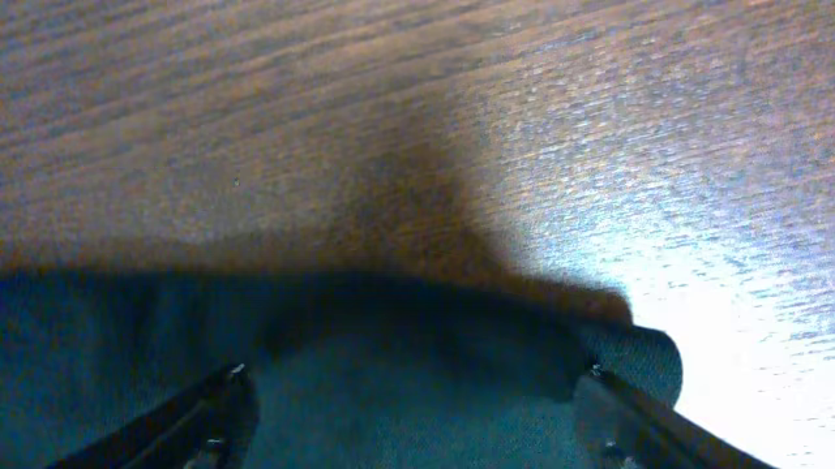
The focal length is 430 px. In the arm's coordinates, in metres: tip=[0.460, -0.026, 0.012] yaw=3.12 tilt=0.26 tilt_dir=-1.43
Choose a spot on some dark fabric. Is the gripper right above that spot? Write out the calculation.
Dark fabric: pixel (415, 373)
Where the gripper would land: (415, 366)
Gap right in the picture: about 0.000 m
Gap up in the picture: about -0.002 m
Picture right, in the arm's axes = (cos(yaw), sin(yaw)) = (cos(3.12), sin(3.12)) = (-1.000, 0.022)
Picture up, in the arm's axes = (-sin(yaw), cos(yaw)) = (-0.022, -1.000)
Move = gap right * picture right + gap up * picture up = 0.000 * (-1.000, 0.022) + (-0.002) * (-0.022, -1.000) = (0.000, 0.002) m
Goal = tip + move = (0.460, -0.026) + (0.000, 0.002) = (0.460, -0.024) m
Length of the move = sqrt(0.000^2 + 0.002^2) = 0.002 m
Lined up (within 0.02 m)? 0.002 < 0.02, so yes
